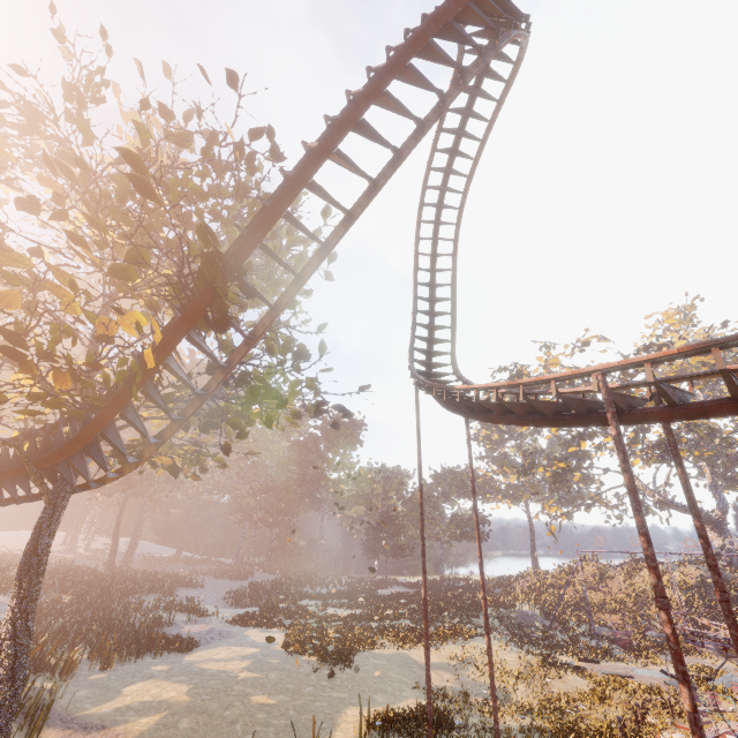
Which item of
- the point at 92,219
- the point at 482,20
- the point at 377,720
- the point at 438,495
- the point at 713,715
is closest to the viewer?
the point at 92,219

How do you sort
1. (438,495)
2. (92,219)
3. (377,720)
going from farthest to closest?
(438,495)
(377,720)
(92,219)

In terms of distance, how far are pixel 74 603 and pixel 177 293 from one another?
97.9 ft

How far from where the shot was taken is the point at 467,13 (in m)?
9.27

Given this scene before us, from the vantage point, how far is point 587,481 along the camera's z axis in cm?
6303

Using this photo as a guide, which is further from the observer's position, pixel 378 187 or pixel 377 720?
pixel 377 720

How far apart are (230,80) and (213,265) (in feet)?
22.9

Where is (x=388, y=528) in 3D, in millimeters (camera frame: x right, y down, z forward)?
(2539, 21316, 49250)

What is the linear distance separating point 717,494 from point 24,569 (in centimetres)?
5748

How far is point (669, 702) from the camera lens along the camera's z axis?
585 inches

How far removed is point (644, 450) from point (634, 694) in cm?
3260

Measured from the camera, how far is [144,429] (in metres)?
9.26

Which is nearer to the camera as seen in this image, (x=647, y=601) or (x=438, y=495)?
(x=647, y=601)

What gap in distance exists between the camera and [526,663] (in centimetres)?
1956

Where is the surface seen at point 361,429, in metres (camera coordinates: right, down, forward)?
(-1.37, 11.05, 67.38)

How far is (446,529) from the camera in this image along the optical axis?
209ft

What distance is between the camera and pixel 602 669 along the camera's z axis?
844 inches

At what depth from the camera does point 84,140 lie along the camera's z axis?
1013cm

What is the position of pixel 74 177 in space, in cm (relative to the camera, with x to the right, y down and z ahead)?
(-701, -457, 878)

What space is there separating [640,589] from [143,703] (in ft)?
134

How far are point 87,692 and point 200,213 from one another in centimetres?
1796

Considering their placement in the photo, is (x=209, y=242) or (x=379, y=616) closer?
(x=209, y=242)

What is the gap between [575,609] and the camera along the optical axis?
38000mm
